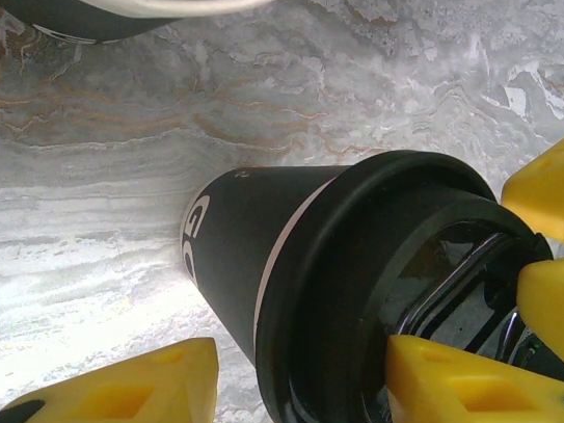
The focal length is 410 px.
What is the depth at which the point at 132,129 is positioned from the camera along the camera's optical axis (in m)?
0.168

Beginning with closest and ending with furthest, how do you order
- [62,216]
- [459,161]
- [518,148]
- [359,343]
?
[359,343]
[459,161]
[62,216]
[518,148]

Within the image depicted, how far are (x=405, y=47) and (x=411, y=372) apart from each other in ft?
0.709

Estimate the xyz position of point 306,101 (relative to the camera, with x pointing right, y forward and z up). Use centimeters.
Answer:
(1.3, 21.0, 5.7)

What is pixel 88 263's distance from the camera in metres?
0.168

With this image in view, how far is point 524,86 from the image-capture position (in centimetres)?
31.4

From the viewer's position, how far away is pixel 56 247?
161mm

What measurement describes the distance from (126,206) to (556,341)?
6.09 inches

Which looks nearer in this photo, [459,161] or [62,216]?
[459,161]

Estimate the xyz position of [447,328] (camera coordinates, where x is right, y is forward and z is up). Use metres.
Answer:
(0.041, 0.100, -0.029)

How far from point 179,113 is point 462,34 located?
20.2 centimetres

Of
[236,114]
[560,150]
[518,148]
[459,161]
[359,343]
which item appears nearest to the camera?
[359,343]

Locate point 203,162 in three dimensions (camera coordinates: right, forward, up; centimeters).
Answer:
(-3.6, 18.7, 2.2)

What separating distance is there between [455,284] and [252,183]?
7.6 centimetres

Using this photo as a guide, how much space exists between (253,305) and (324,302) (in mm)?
23

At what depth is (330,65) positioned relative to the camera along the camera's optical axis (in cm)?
21.4

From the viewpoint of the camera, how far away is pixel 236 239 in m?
0.126

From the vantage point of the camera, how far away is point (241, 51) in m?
0.187

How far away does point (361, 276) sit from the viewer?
85 millimetres

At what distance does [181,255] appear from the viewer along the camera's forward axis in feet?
0.618

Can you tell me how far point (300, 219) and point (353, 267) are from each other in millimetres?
17

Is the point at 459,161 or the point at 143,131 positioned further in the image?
the point at 143,131

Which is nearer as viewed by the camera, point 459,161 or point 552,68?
point 459,161
